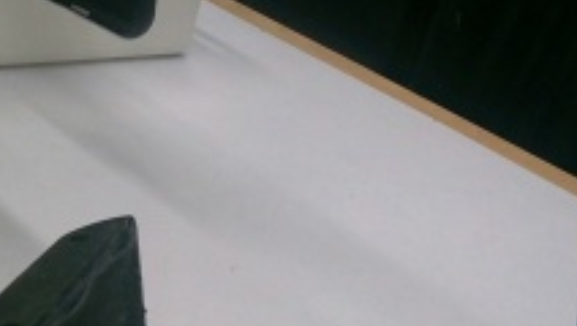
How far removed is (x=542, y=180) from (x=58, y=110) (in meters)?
0.343

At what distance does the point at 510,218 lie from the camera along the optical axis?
1.237ft

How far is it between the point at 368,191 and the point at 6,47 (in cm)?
23.6

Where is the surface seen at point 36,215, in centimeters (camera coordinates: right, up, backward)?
(-11.0, -2.4, -26.3)

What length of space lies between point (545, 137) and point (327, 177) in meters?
1.548

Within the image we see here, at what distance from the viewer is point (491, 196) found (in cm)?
39.9

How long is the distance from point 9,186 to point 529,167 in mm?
419

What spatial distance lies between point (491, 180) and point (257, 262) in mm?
220

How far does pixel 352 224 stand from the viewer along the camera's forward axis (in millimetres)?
322

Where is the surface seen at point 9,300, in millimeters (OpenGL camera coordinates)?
(-33, -16, -70)

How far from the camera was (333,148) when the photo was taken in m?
0.402

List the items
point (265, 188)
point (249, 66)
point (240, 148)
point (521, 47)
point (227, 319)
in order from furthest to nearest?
point (521, 47) > point (249, 66) > point (240, 148) > point (265, 188) > point (227, 319)

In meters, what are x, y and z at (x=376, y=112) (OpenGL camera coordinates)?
(0.072, 0.040, -0.479)

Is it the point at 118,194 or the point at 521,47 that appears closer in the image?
the point at 118,194

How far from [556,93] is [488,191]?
1.436 metres

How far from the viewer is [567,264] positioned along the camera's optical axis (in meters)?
0.344

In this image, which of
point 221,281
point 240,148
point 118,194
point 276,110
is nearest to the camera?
point 221,281

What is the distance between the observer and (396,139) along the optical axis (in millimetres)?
441

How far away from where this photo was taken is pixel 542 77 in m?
1.666

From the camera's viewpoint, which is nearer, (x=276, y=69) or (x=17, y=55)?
(x=17, y=55)

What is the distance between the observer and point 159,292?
0.788 feet

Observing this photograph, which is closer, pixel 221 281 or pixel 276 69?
pixel 221 281

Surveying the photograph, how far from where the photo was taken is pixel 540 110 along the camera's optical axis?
170.4cm
